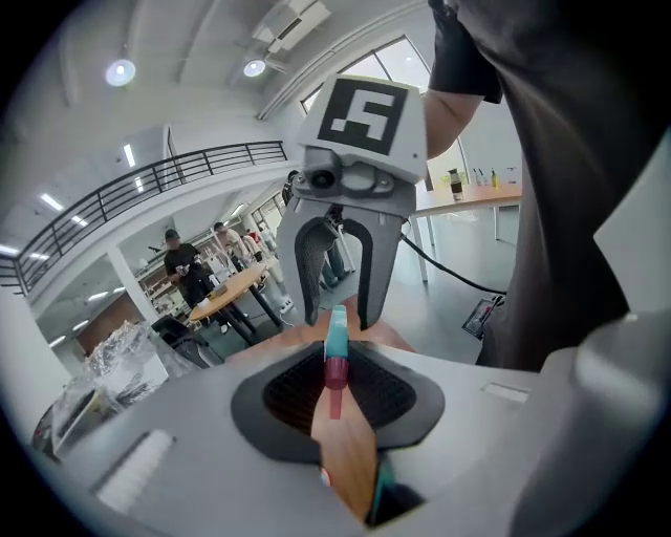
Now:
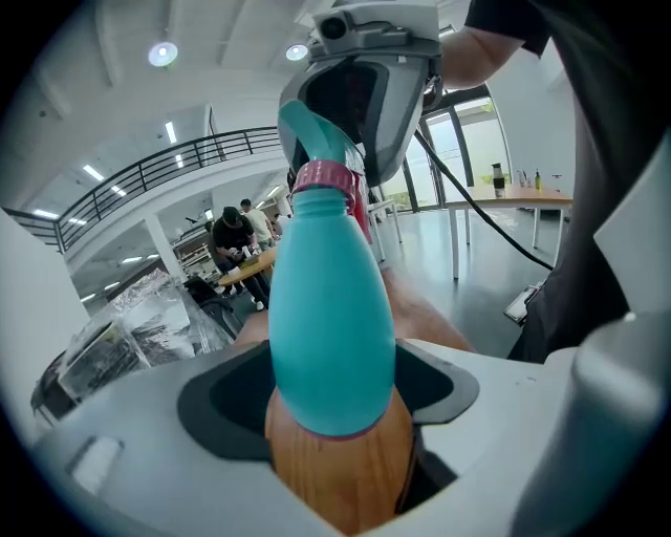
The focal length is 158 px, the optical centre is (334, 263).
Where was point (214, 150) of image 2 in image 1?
[174, 173]
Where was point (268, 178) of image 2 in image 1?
[231, 197]
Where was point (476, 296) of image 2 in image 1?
[447, 296]
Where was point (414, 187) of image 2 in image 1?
hidden
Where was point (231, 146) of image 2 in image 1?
[190, 167]
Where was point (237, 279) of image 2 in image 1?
[210, 312]
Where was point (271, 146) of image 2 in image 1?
[231, 165]
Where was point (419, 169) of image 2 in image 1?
hidden
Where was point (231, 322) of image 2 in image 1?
[208, 357]
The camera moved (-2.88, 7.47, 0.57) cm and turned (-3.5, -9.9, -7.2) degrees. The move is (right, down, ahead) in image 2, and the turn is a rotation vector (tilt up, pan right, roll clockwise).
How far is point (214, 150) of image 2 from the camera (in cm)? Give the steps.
Same point in image 1: (174, 173)
Lens distortion: too large to triangulate
Estimated depth ≈ 256.4 cm
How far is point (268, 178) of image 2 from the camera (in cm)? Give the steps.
Same point in image 1: (231, 197)
Lens distortion: too large to triangulate
Estimated depth ≈ 369.8 cm
